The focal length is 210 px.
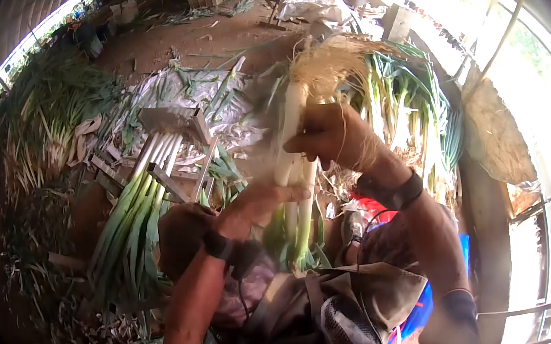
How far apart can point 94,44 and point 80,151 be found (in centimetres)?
181.5

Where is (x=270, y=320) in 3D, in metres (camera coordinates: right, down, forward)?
(-0.009, 0.314, 0.373)

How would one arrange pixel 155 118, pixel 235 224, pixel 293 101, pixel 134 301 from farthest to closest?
pixel 155 118, pixel 134 301, pixel 235 224, pixel 293 101

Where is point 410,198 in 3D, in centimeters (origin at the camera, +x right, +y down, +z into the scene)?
(16.8, 3.0, 22.5)

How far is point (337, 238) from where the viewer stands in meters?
0.819

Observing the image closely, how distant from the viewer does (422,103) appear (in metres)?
0.767

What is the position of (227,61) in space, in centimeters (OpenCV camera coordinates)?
(-36.2, -85.9, 145.2)

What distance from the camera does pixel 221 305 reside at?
375mm

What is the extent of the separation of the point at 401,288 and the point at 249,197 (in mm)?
380

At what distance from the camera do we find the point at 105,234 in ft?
1.758

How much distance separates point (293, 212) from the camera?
394 mm

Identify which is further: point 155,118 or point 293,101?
point 155,118

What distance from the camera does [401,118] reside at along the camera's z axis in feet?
2.474

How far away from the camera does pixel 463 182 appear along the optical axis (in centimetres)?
89.1

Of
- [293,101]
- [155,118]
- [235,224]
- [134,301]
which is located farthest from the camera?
[155,118]

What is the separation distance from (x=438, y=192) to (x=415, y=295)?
2.052 feet

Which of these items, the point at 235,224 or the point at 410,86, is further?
the point at 410,86

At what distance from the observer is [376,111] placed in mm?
793

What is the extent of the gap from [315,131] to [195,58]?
1654mm

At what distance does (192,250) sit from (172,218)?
0.243ft

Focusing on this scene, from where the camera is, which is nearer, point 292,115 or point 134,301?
point 292,115

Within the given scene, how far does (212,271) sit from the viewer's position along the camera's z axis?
0.297 m

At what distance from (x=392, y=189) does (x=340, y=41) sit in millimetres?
193
